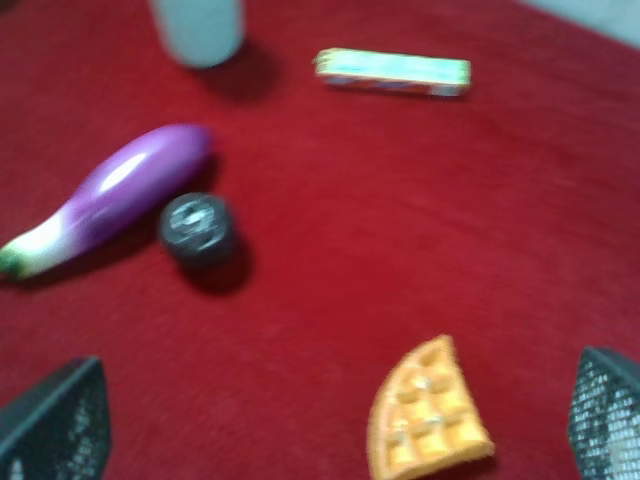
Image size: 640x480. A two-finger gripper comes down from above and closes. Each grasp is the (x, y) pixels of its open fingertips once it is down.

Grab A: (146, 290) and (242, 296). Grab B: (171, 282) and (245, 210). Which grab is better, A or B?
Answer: B

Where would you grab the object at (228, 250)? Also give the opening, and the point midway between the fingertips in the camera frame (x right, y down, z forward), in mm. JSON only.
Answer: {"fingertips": [[152, 258], [249, 222]], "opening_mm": 78, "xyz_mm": [-94, 0, 475]}

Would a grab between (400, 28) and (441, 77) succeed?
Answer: No

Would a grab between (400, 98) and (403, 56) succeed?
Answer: Yes

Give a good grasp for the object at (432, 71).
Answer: [[394, 46], [431, 112]]

